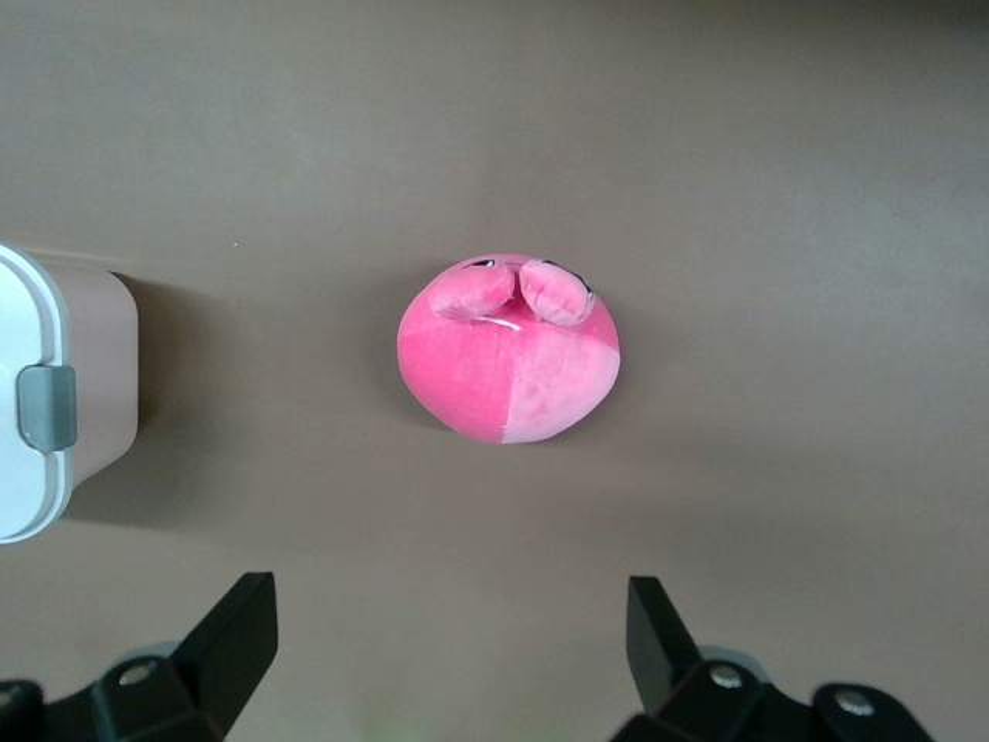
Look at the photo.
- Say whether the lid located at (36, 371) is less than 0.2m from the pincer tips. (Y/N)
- N
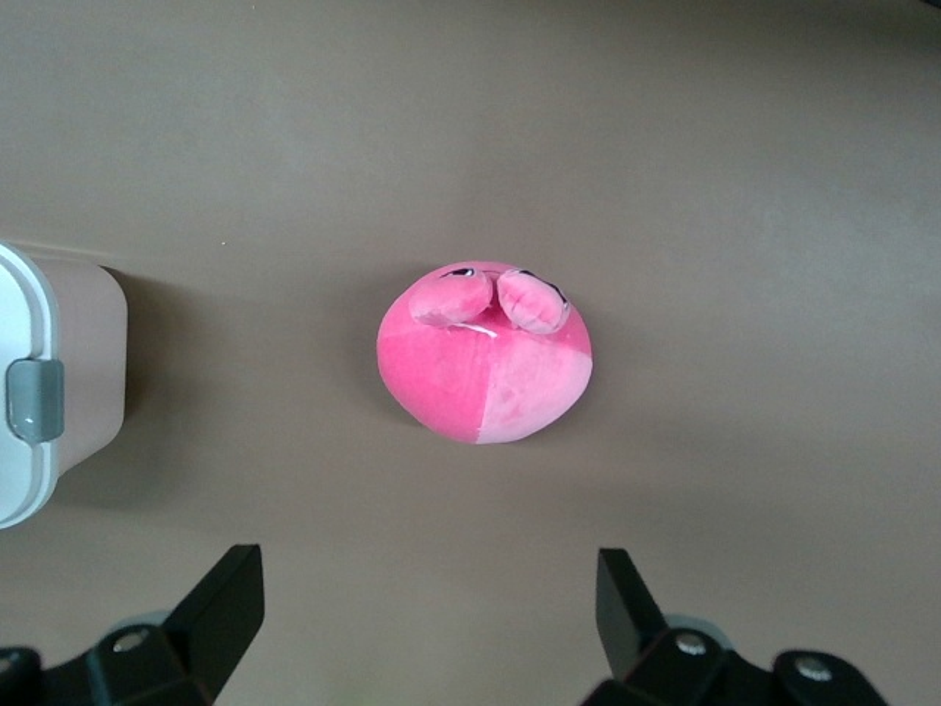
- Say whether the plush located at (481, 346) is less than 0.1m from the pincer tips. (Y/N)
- N
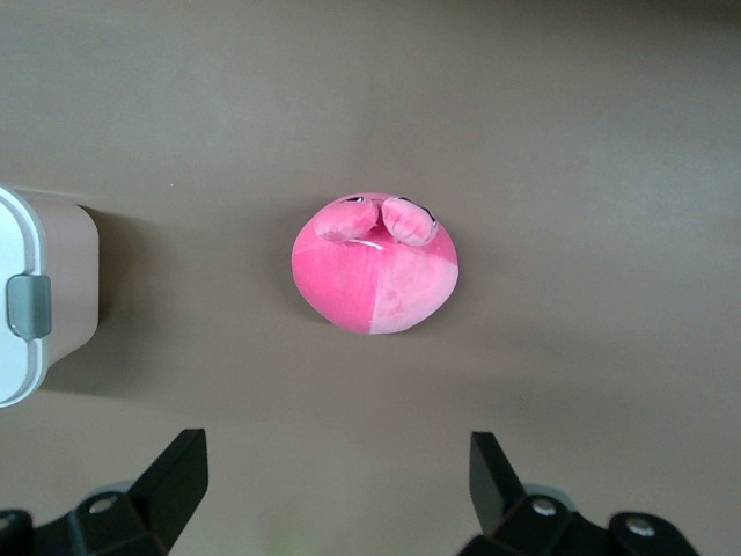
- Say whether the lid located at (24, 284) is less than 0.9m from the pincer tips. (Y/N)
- Y
